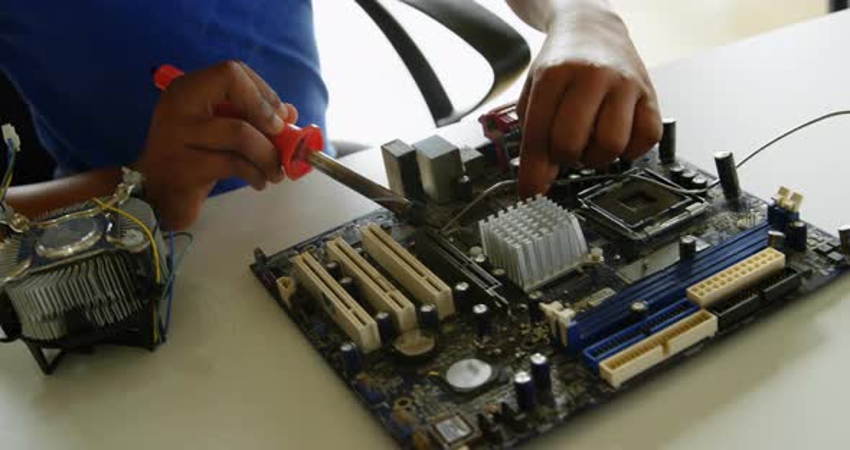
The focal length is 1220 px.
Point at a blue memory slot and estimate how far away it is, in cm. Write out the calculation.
Location: (663, 287)
Edge pixels: (568, 339), (768, 228)
Apparent size = √((768 − 568)² + (339 − 228)²) = 229 px
True size ≈ 12.2 cm
Distance from the camera = focal length × true size / apparent size = 1220 × 12.2 / 229 = 65.0 cm
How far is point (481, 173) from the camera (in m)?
0.773
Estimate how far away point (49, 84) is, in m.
0.874
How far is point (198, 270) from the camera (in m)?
0.759
